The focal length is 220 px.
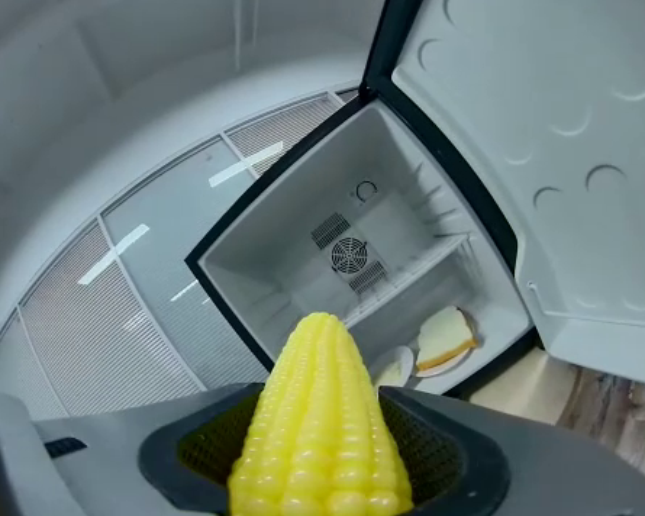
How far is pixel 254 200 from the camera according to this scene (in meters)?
0.31

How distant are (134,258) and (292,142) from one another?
1.47 m

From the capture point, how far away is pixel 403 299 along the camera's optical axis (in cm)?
48.0

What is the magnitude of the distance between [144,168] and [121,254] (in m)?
0.68

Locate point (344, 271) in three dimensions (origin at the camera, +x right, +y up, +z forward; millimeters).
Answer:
(50, -31, 502)

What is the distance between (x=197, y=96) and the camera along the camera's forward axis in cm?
162.9

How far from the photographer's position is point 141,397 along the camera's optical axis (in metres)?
1.00

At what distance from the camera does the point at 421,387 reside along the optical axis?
0.32 m

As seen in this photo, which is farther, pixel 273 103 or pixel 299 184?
pixel 273 103

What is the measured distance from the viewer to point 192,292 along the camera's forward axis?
4.112 feet

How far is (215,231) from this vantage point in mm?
328

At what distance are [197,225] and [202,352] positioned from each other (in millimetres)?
840

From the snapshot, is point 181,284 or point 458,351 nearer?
point 458,351

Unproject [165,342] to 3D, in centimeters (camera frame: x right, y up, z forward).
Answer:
(-99.1, -51.4, 113.6)

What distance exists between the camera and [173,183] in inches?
55.49

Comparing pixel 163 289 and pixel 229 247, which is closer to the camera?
pixel 229 247

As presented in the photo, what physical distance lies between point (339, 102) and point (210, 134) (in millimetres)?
1205
